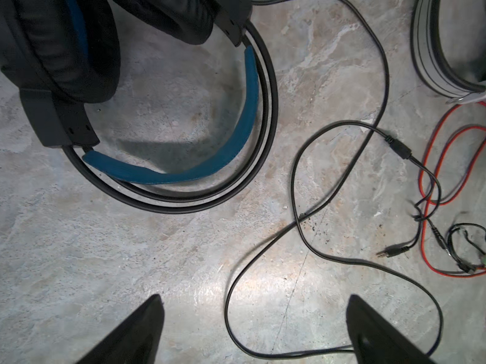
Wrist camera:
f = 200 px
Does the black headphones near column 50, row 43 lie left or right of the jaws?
Left
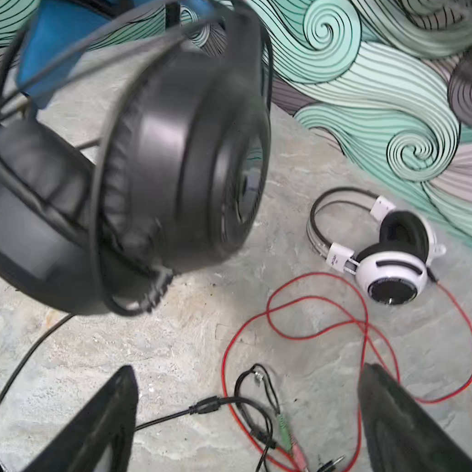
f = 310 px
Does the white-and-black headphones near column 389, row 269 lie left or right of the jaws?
Right
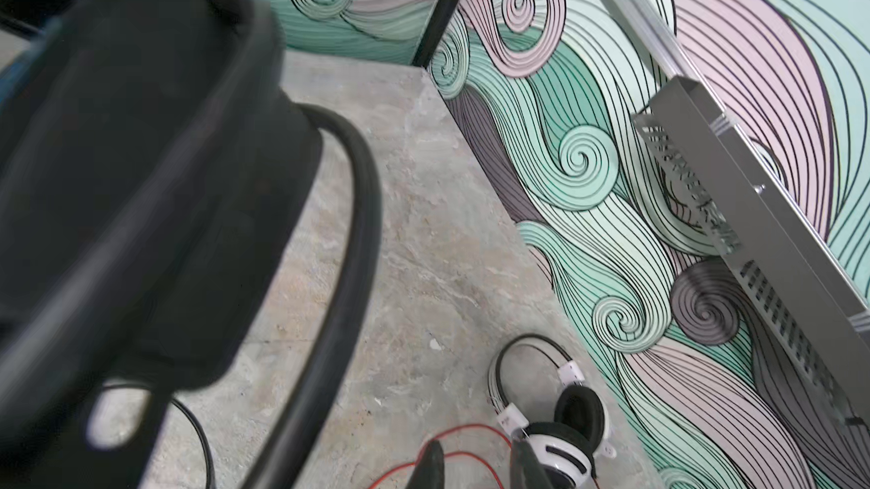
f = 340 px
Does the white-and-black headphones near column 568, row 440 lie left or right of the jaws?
Right
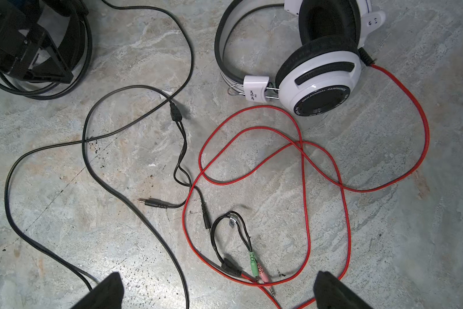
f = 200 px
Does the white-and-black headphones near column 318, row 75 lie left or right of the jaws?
Right
